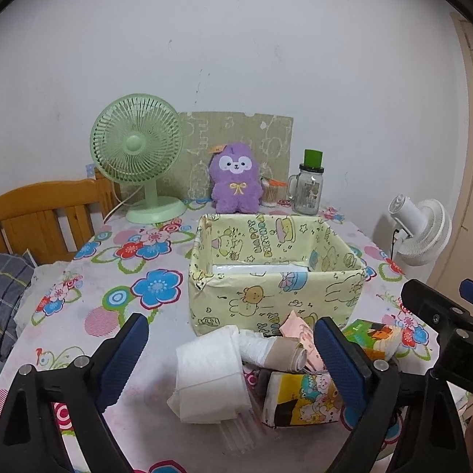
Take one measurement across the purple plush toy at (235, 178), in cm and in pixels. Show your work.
Physical span ≈ 12.6 cm
Edges: (213, 181), (258, 176)
Apparent span = √((258 − 213)² + (181 − 176)²) = 45 px
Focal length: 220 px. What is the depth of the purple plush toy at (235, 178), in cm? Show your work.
Distance = focal length × physical span / apparent span = 220 × 12.6 / 45 = 61.6 cm
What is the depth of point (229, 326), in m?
0.216
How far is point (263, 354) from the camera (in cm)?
19.3
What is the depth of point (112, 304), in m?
0.300
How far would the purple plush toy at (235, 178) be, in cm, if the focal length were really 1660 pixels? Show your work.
Distance = focal length × physical span / apparent span = 1660 × 12.6 / 45 = 464.8 cm
